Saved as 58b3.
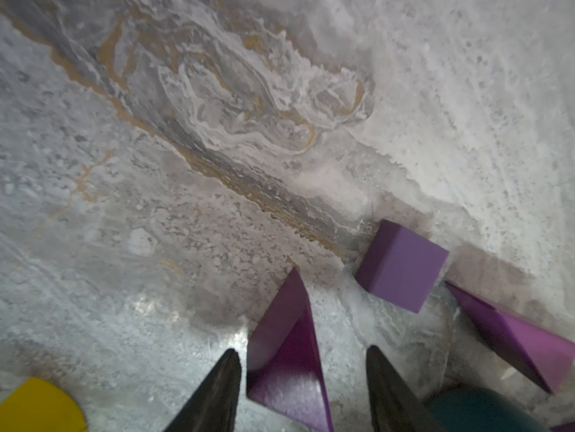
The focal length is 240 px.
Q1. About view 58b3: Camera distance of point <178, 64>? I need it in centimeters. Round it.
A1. 9 centimetres.

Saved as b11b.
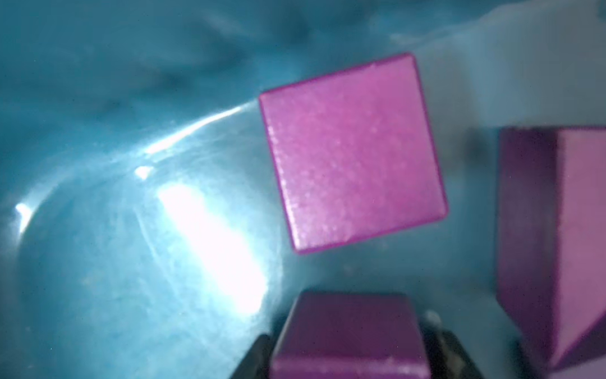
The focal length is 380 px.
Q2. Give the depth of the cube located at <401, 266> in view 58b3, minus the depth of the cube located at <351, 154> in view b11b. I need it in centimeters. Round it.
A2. 3 centimetres.

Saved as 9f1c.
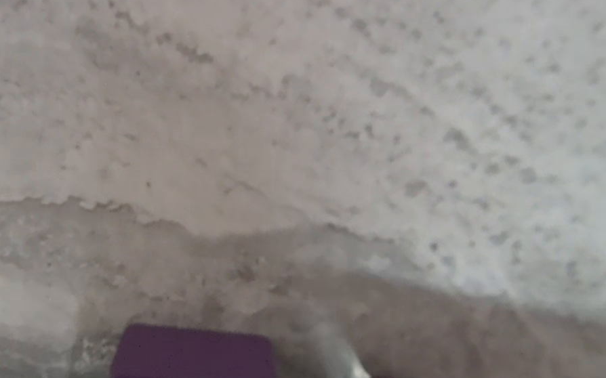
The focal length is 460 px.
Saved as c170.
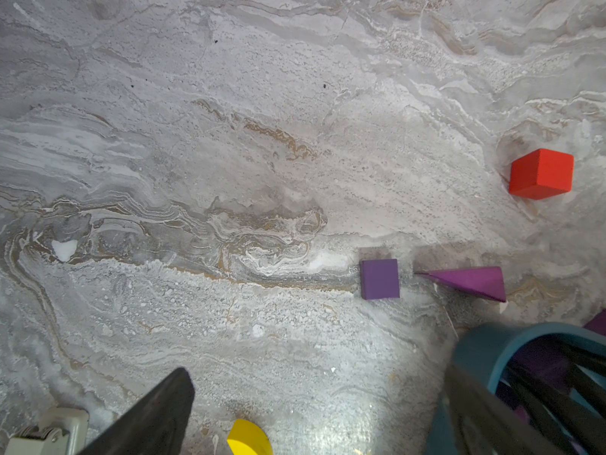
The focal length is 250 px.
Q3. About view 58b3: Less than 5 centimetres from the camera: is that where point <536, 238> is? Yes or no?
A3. No.

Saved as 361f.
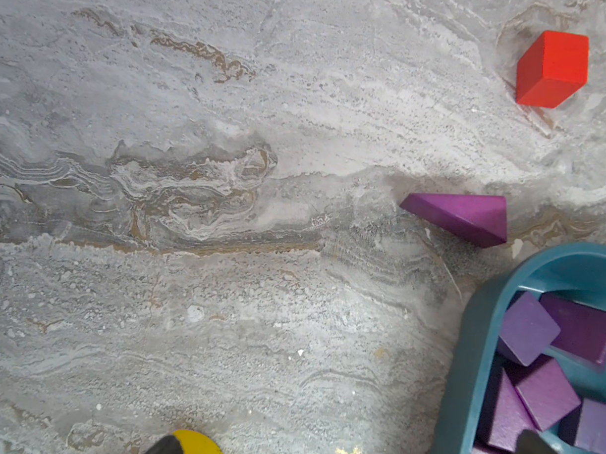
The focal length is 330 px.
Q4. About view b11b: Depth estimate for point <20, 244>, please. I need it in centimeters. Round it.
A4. 11 centimetres.

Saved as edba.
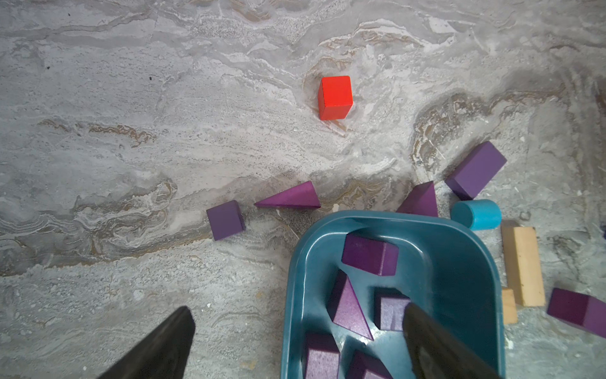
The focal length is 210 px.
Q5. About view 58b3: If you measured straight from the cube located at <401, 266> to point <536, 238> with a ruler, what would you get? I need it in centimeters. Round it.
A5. 9 centimetres.

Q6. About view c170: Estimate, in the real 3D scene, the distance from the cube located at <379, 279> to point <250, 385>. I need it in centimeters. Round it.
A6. 13 centimetres.

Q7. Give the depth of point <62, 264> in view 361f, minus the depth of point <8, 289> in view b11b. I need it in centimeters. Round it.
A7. 11 centimetres.

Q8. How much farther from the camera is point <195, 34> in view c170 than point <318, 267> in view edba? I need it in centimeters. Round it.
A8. 3 centimetres.

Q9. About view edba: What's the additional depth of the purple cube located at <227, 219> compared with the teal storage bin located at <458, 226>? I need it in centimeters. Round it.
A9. 4 centimetres.

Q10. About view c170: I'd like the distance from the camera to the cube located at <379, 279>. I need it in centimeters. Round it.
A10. 20 centimetres.

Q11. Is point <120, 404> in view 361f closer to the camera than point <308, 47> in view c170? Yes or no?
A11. Yes.

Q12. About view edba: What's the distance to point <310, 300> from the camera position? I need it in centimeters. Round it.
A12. 21 centimetres.

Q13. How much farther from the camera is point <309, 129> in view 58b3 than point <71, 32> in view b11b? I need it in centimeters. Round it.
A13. 3 centimetres.

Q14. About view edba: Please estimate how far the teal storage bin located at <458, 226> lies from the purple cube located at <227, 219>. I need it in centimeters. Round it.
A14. 20 centimetres.

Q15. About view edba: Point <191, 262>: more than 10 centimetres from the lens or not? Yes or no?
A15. Yes.

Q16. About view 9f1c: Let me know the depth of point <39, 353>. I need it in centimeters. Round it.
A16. 9 centimetres.

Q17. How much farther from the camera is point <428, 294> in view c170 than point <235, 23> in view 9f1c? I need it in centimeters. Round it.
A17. 14 centimetres.

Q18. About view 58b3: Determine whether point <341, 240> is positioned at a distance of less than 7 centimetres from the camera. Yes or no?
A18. No.

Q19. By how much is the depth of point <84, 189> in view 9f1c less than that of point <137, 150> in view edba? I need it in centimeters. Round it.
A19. 15 centimetres.

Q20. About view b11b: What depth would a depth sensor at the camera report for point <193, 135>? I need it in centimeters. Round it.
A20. 10 centimetres.

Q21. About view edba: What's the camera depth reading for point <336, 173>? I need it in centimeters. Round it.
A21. 23 centimetres.

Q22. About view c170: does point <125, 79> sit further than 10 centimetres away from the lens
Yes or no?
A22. Yes.

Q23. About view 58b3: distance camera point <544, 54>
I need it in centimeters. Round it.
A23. 11 centimetres.

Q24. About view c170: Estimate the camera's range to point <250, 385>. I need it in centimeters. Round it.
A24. 21 centimetres.

